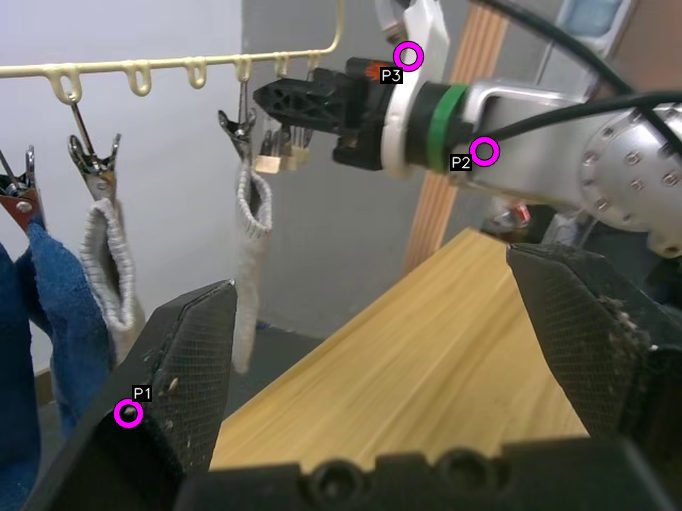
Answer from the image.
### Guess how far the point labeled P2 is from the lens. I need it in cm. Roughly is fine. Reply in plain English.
Somewhere near 21 cm.

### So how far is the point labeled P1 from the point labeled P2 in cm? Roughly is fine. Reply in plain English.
They're about 19 cm apart.

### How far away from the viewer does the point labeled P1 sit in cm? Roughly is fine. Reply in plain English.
Close to 6 cm.

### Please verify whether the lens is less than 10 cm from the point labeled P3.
no

